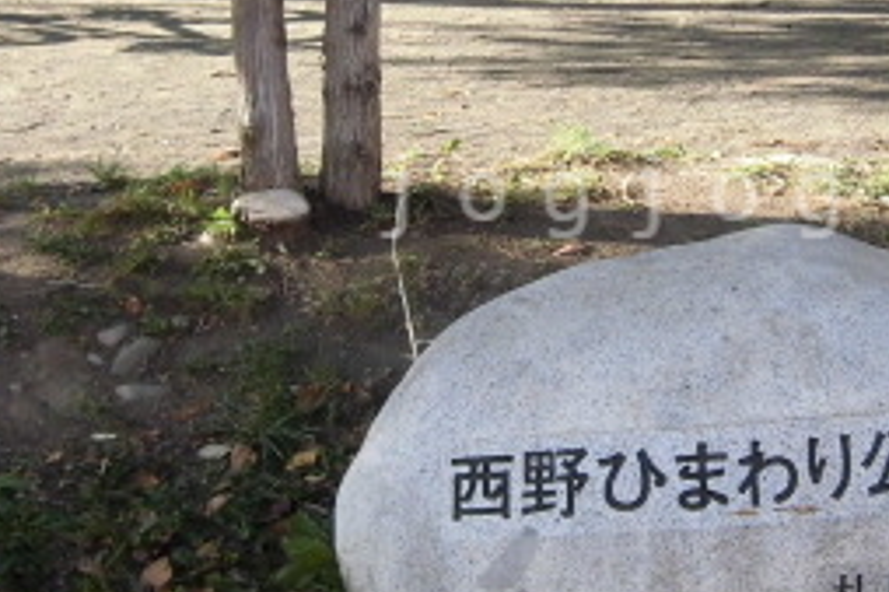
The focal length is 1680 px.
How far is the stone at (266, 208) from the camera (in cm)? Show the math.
Edge pixels: (230, 212), (311, 205)
Actual size ~ 19.3 cm
Size in the image = sqrt((311 - 230)**2 + (212 - 205)**2) = 81 px
Depth = focal length * actual size / size in the image = 1680 * 19.3 / 81 = 400.3 cm
